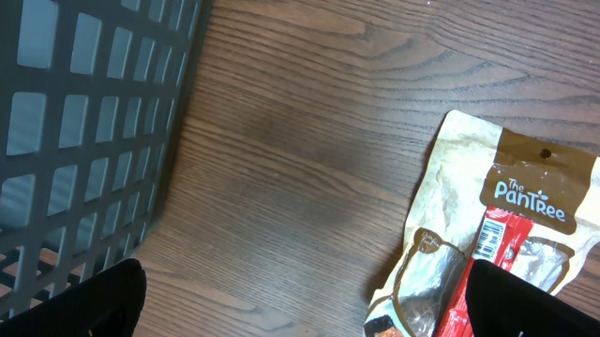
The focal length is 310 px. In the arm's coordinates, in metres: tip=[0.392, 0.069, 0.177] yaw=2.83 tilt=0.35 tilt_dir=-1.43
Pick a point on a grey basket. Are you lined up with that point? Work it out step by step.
Grey basket: at (97, 54)
Spot straight below the gripper: (331, 177)
Gap right in the picture ≈ -0.101 m
Gap up in the picture ≈ 0.079 m
Picture right, in the arm's axes = (cos(yaw), sin(yaw)) = (cos(2.83), sin(2.83)) = (-0.952, 0.307)
Picture up, in the arm's axes = (-sin(yaw), cos(yaw)) = (-0.307, -0.952)
Move = gap right × picture right + gap up × picture up = -0.101 × (-0.952, 0.307) + 0.079 × (-0.307, -0.952) = (0.072, -0.106) m
New position = tip + move = (0.392, 0.069) + (0.072, -0.106) = (0.464, -0.037) m
Distance to move = √(0.072² + (-0.106)²) = 0.128 m
Lined up (within 0.02 m)? 0.128 ≥ 0.02, so no
